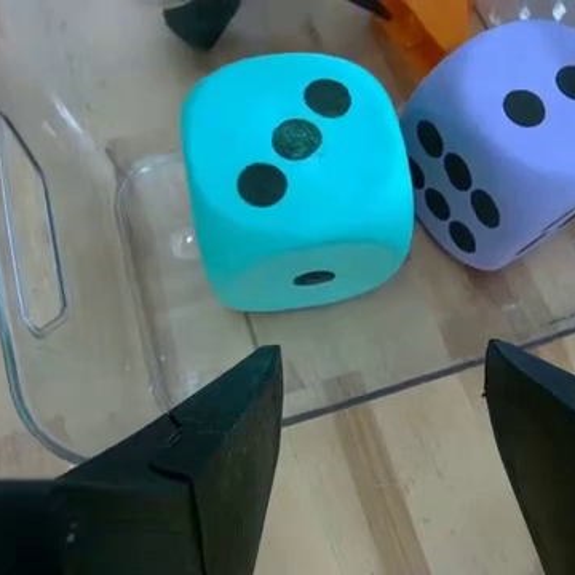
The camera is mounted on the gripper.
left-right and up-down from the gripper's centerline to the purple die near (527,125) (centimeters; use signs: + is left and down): (-5.8, -4.3)
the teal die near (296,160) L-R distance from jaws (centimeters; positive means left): +2.8
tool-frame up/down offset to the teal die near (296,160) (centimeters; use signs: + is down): -3.2
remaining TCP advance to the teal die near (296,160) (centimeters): 9.1
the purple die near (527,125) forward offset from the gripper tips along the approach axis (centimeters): 11.2
